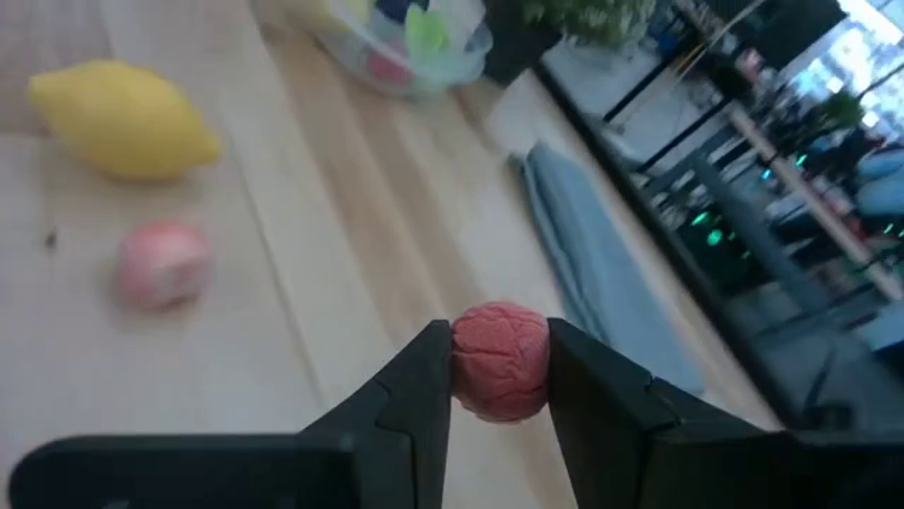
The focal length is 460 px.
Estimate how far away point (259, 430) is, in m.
0.165
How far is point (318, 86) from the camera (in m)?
0.308
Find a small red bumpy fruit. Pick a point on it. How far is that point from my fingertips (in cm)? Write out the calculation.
Where the fingertips would meet: at (499, 335), depth: about 10.9 cm
Small red bumpy fruit: at (497, 359), depth: about 9.6 cm
Ahead = object depth - fingertip depth = 9.6 - 10.9 = -1.3 cm
Right of the fingertips: about -0.1 cm
Down from the fingertips: about 0.3 cm
Total distance = sqrt(ahead^2 + right^2 + down^2) = sqrt((-1.3)^2 + (-0.1)^2 + 0.3^2) = 1.3 cm
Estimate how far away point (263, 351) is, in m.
0.183
